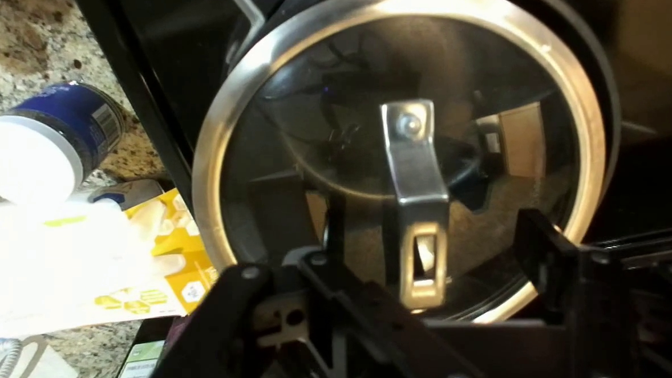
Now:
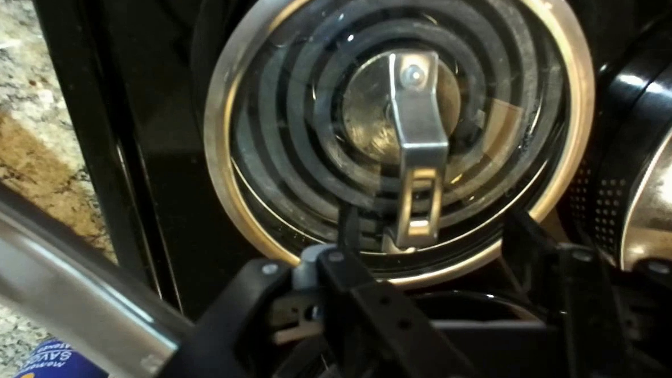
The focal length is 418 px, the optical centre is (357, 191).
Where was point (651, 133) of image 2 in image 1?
out of view
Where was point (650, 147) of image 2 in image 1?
out of view
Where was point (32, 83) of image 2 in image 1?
out of view
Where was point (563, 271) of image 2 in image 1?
on the gripper
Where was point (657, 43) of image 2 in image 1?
out of view
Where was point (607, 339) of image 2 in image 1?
on the gripper
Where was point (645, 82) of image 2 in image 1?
out of view
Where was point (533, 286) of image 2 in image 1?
on the gripper
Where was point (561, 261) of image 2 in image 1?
on the gripper
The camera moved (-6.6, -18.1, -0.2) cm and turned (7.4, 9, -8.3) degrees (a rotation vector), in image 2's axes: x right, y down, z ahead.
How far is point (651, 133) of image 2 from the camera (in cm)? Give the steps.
Match in image 1: out of view, so can't triangulate
Depth by eye ≈ 19.1 cm
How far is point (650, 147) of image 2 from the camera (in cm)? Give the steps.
Match in image 1: out of view, so can't triangulate
Depth by eye ≈ 19.0 cm
